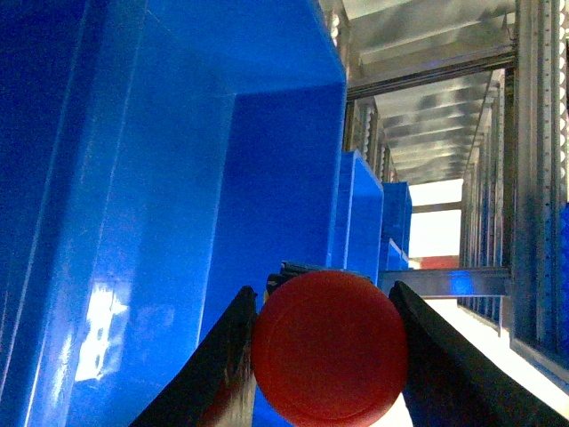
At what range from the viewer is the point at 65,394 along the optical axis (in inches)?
4.99

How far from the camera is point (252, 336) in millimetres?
82

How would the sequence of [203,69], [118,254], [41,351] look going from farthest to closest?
[203,69] > [118,254] > [41,351]

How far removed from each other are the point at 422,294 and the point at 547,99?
584 millimetres

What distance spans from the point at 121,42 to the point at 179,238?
307 millimetres

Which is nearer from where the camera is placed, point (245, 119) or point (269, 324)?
point (269, 324)

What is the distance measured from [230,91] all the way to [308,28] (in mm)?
174

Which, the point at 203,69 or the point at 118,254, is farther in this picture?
the point at 203,69

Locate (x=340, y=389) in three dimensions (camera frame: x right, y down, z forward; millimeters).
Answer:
(12, 38, 79)

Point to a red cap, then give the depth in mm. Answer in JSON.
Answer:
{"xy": [329, 347], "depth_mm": 80}

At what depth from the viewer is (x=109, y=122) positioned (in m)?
0.14

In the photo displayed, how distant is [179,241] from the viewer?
43.2 centimetres

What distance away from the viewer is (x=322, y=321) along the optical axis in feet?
0.27

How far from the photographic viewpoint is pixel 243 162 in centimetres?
53.9

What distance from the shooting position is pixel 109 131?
14.2 centimetres

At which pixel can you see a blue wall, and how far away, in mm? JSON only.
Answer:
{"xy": [160, 221], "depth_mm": 400}

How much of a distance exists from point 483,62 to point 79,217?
1.34 metres

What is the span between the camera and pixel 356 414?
78 millimetres

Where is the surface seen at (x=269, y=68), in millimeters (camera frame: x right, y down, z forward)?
(-20, -202, 480)
